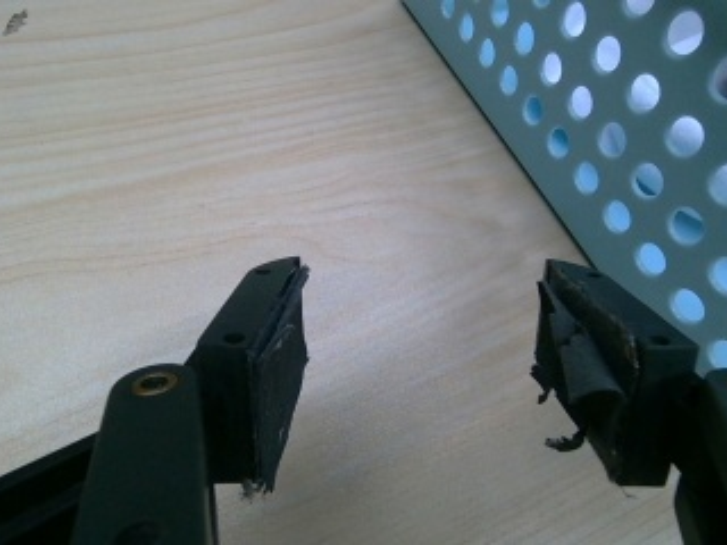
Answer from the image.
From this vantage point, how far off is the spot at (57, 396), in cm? 12.4 centimeters
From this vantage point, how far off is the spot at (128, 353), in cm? 13.1 centimeters
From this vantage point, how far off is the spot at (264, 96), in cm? 18.4 centimeters
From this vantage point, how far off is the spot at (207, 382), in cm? 7.3 centimeters
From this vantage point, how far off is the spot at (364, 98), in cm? 18.9 centimeters
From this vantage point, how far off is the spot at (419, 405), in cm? 13.1 centimeters
